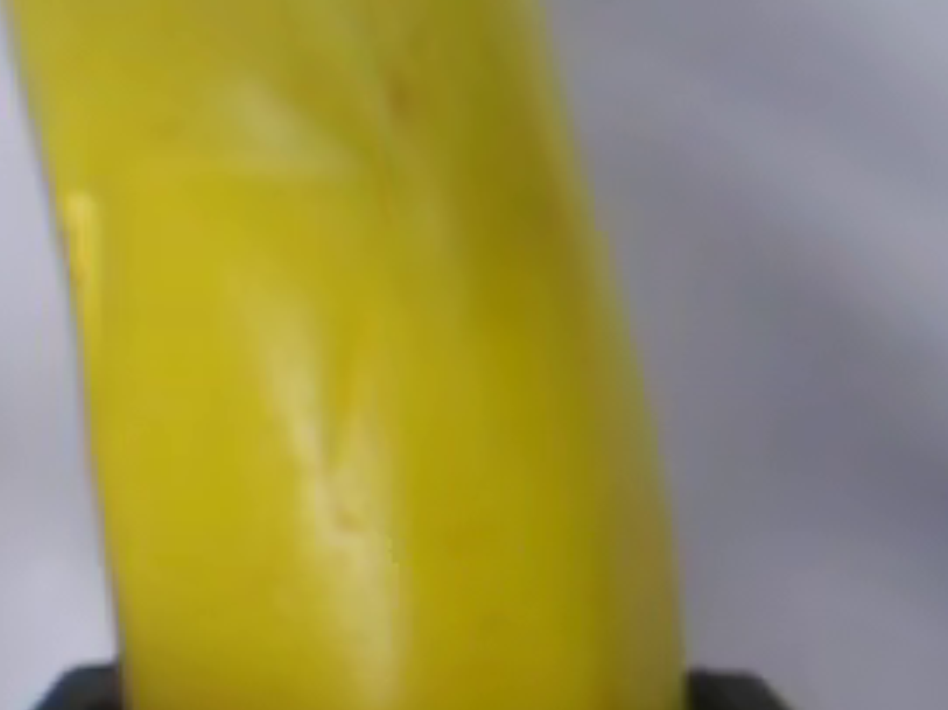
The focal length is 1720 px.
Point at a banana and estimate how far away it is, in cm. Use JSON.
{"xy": [390, 547], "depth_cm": 9.2}
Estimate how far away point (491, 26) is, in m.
0.101
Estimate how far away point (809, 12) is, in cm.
20.3
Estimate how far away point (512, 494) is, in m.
0.094
